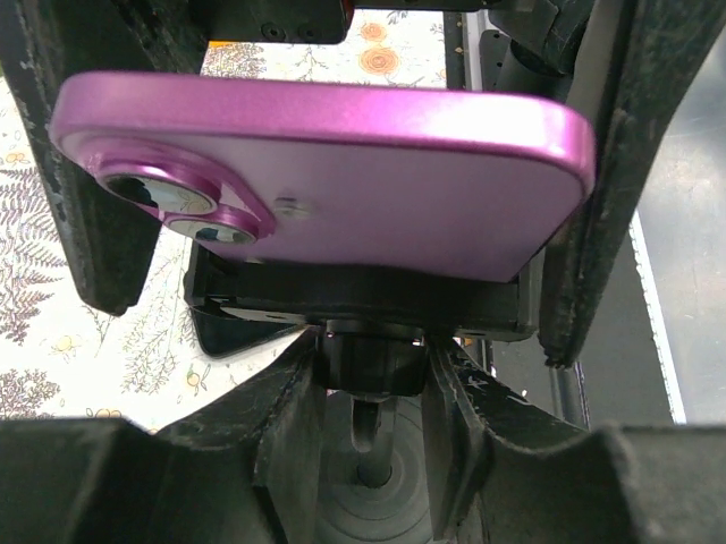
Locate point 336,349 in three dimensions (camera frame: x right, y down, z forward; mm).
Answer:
(-6, 19, 118)

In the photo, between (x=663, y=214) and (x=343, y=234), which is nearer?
(x=343, y=234)

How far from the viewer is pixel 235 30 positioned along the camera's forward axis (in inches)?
5.13

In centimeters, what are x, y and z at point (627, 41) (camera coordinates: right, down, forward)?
(3.5, -3.1, 6.3)

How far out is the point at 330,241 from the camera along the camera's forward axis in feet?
0.293

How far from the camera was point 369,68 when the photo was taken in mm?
459

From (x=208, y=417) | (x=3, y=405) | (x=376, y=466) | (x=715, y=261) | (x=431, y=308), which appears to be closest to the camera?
(x=208, y=417)

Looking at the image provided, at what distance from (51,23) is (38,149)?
2.1 centimetres

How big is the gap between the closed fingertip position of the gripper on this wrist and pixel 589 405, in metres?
0.229

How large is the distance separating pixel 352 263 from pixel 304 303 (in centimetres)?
1.4

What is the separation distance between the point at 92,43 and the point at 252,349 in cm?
26.1

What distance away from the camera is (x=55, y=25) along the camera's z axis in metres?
0.084

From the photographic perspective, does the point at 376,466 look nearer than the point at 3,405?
Yes

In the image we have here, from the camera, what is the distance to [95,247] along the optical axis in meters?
0.097

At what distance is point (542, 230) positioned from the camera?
7.2cm

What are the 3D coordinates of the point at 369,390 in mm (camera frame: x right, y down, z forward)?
(2, 28, 117)

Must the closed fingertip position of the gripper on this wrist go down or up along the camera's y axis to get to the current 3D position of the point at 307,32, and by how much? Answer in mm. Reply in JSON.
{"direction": "up", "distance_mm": 83}

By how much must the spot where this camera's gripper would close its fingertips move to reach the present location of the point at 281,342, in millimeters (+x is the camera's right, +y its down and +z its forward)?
(-60, 28, 187)

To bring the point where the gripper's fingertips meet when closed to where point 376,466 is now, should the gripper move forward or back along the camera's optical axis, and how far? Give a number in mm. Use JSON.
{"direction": "forward", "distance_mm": 140}

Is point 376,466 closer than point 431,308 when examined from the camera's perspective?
No

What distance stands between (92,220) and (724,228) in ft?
1.464

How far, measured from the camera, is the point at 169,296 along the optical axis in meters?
0.351

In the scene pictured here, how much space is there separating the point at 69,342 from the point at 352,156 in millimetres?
347

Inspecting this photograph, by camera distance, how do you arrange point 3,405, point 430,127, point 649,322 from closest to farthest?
point 430,127
point 3,405
point 649,322

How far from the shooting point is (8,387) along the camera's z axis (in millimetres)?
322

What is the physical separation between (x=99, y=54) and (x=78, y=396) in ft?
0.947

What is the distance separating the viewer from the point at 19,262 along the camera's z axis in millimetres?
363
